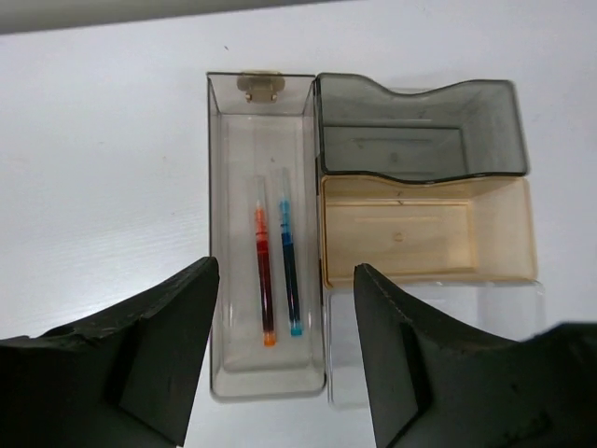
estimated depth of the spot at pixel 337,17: 34.5 centimetres
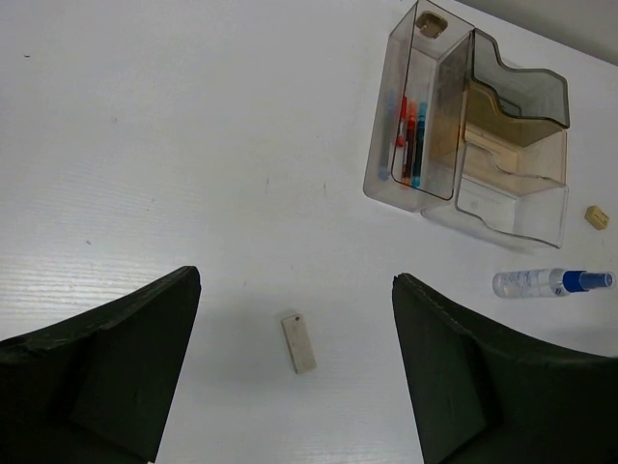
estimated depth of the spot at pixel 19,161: 31.5 centimetres
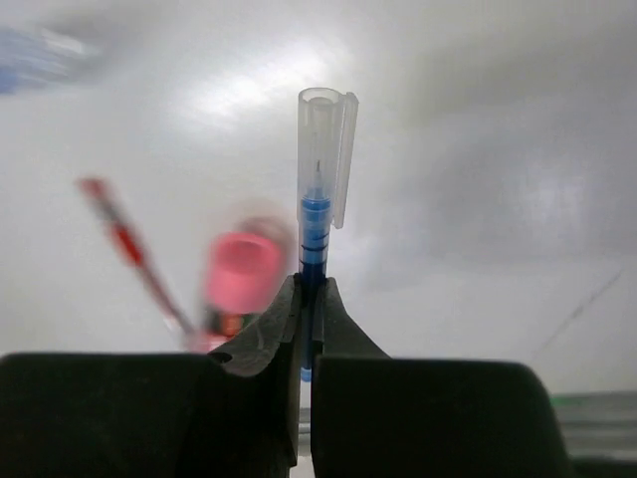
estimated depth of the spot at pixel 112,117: 23.6 centimetres
